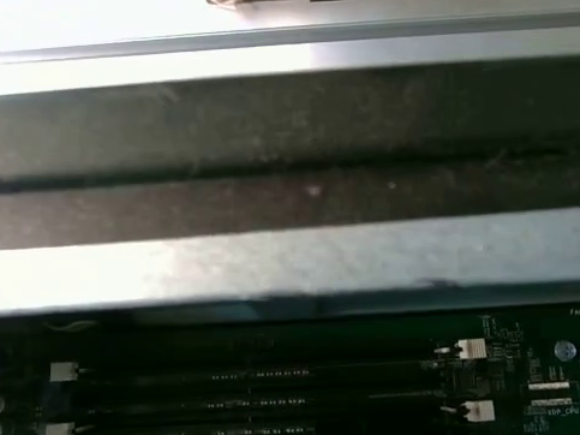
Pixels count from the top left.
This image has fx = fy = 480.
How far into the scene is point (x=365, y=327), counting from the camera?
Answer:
0.179 m
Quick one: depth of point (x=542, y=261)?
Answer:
0.036 m
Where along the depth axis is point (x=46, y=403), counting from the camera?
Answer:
0.162 m
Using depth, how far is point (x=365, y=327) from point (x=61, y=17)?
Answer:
0.223 m
